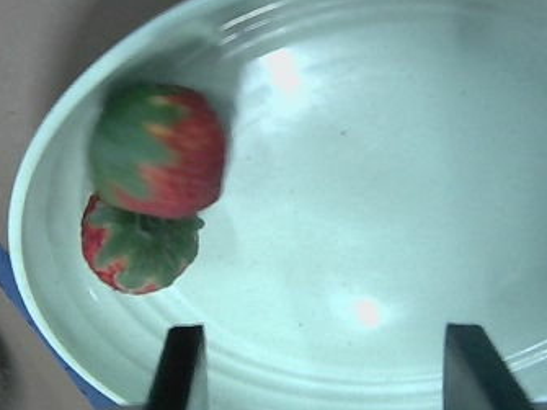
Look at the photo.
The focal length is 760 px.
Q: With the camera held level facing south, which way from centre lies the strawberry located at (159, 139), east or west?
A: east
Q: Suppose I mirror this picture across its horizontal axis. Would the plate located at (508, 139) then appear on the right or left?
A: right
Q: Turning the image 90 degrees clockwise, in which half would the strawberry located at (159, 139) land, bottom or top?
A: top
